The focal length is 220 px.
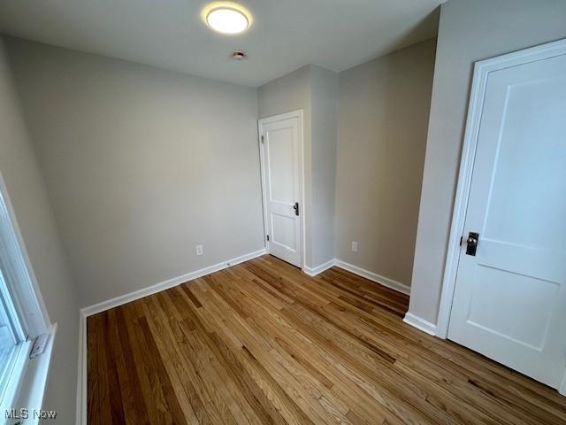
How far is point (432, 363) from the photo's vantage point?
158 cm

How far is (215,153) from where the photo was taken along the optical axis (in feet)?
9.15

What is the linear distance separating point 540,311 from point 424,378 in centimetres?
83

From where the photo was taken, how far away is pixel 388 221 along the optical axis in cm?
243

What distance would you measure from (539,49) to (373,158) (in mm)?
1345

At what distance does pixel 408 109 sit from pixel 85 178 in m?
3.09

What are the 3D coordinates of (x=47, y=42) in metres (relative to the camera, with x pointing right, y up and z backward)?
(-1.86, 1.34, -1.75)

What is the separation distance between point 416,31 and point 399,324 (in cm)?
245

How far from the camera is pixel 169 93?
7.77ft

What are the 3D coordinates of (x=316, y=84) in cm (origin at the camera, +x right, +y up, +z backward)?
(36, 140, -241)

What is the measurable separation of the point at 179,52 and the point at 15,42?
1.13 m

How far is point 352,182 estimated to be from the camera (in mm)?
2695

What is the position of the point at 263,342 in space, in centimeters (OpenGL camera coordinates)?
(-16, -107, -183)

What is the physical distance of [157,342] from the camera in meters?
1.86

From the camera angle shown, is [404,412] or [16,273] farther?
[404,412]

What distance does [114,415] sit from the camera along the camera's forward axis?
132 cm

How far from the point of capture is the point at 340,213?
9.51 feet

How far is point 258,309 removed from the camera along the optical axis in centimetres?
223

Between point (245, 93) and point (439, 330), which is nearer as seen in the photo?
point (439, 330)

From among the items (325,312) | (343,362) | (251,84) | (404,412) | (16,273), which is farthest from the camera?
(251,84)

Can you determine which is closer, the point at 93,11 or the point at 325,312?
the point at 93,11

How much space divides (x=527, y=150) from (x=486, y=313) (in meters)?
1.12

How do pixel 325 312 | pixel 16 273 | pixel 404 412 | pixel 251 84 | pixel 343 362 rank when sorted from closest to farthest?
pixel 16 273 < pixel 404 412 < pixel 343 362 < pixel 325 312 < pixel 251 84
